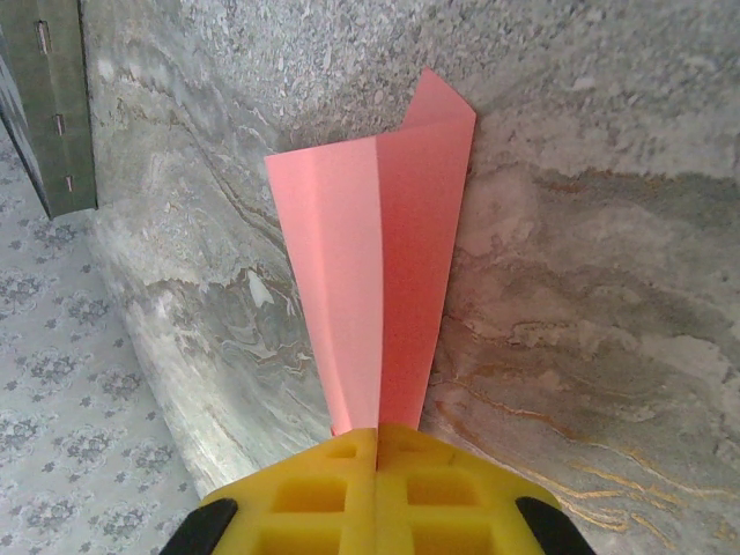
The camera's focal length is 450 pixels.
(1) the depth at the point at 182,257? Give it in cm. Just the number.
Solution: 28.0
(2) Distance of the point at 95,143 from camera < 70 cm? Return a boolean.
Solution: True
(3) Work out which of the point at 354,220 and the point at 223,363 is closer to the camera.
Solution: point at 354,220
(4) What distance is the point at 631,478 from the camera at? Give it in cm. Just the number.
Solution: 8.9
(5) Give me the range from the camera to the point at 323,313. Give it in cm. Just the number.
Solution: 14.5
(6) Can you tell how far the point at 488,176 is from the camera? Give it in cm. Just the number.
Solution: 9.0
